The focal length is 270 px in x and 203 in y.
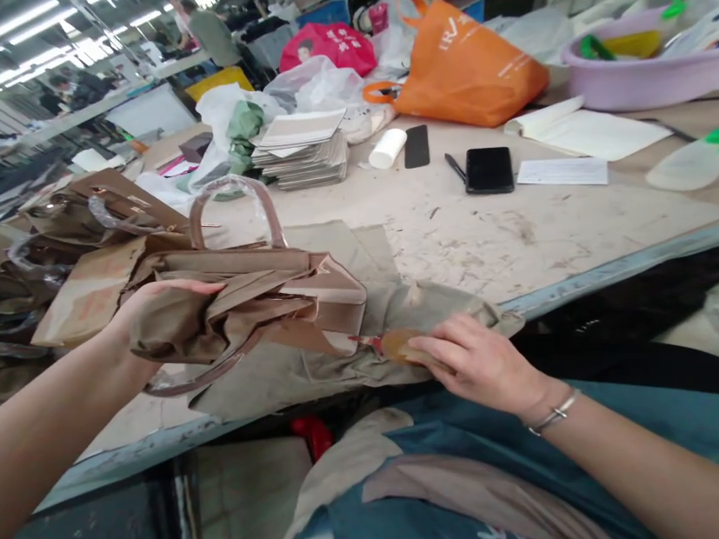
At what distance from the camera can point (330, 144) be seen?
0.67 metres

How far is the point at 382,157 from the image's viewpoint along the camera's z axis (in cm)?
61.5

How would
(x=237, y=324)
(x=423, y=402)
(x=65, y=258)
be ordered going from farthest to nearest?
(x=65, y=258) > (x=423, y=402) > (x=237, y=324)

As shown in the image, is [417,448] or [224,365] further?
[417,448]

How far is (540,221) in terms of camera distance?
1.435 feet

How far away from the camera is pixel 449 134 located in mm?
644

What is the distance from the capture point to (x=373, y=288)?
0.43 metres

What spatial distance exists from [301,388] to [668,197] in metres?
0.63

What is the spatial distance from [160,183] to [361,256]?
0.80 metres

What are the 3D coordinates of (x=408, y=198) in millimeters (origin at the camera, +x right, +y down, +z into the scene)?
(98, -191, 552)

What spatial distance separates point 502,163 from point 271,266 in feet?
1.68

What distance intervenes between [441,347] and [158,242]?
0.59 metres

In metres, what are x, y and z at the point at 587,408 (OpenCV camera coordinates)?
(0.190, 0.154, 0.238)

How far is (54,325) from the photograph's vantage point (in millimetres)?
398

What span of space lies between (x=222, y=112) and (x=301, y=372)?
733 mm

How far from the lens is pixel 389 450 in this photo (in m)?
0.38

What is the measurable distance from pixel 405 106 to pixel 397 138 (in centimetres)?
16.1

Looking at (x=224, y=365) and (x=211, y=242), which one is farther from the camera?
(x=211, y=242)

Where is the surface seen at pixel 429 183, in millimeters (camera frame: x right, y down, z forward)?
(142, -235, 563)

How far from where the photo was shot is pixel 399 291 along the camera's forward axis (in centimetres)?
41.7

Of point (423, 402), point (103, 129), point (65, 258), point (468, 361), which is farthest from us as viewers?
point (103, 129)

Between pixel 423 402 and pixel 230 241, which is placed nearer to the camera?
pixel 423 402

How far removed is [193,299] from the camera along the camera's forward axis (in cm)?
22.5
